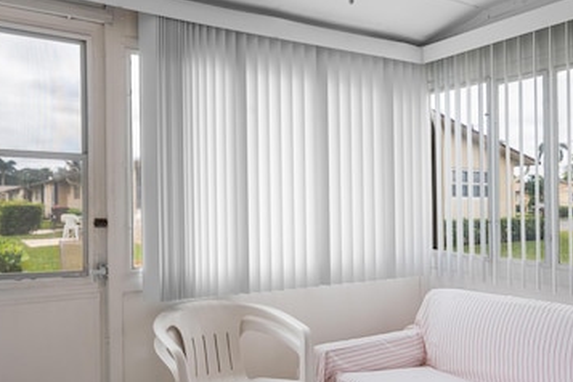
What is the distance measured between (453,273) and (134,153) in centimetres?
206

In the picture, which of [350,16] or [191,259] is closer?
[191,259]

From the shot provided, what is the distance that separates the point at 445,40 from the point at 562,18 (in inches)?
29.8

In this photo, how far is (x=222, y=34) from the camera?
9.08 feet

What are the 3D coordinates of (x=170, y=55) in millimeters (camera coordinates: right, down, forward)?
(-564, -657, 2600)

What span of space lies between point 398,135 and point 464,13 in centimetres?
80

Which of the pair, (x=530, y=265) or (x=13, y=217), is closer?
(x=13, y=217)

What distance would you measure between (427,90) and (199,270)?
1.96 m

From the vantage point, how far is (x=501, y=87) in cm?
304

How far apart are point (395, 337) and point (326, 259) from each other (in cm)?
58

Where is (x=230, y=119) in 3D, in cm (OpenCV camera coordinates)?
(-29, -37, 276)

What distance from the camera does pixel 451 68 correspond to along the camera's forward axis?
3350mm

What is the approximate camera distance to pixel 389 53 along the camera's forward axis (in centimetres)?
329

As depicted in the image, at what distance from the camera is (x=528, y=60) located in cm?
290

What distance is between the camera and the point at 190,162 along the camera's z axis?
2.63 meters

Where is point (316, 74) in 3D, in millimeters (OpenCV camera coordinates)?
(175, -668, 3082)

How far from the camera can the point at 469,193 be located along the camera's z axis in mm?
3185

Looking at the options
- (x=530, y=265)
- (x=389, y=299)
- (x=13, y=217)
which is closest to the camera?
(x=13, y=217)

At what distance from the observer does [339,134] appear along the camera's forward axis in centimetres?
314

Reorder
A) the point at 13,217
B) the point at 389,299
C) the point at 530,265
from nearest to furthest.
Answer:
the point at 13,217 → the point at 530,265 → the point at 389,299

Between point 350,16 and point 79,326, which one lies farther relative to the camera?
point 350,16

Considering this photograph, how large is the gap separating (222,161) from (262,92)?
459mm

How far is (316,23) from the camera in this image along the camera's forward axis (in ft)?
10.3
